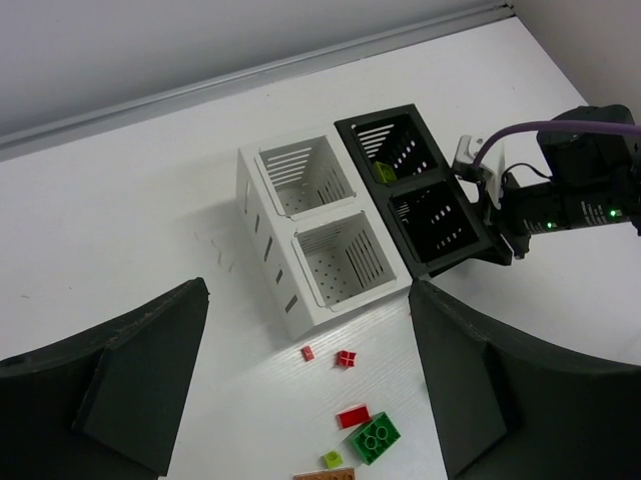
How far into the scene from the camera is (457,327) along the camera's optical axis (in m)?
0.097

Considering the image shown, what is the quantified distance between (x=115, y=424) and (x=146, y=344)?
0.020 metres

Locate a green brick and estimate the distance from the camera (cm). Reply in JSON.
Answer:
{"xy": [376, 438], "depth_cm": 42.5}

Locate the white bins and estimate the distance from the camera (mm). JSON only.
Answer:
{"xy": [311, 214], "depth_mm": 376}

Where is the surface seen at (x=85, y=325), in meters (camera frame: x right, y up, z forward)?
(-0.253, -0.090, 0.413)

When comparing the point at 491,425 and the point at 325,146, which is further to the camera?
the point at 325,146

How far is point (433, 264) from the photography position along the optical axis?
1.272 feet

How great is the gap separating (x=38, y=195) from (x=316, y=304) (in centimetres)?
35.7

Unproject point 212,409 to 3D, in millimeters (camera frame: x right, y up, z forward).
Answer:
(-118, -179, 413)

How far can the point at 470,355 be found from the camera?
3.53 inches

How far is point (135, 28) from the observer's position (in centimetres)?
46.6

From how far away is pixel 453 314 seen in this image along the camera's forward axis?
0.104 meters

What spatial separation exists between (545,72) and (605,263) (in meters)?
0.390

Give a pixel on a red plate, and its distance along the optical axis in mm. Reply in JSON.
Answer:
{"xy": [353, 416], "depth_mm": 433}

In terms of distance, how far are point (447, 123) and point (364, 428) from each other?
480 millimetres

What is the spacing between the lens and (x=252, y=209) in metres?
0.416

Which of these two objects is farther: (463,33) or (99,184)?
(463,33)

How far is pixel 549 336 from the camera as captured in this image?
0.543 m

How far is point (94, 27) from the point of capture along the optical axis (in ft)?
1.437

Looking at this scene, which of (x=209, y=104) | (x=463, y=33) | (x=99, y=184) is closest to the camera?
(x=99, y=184)
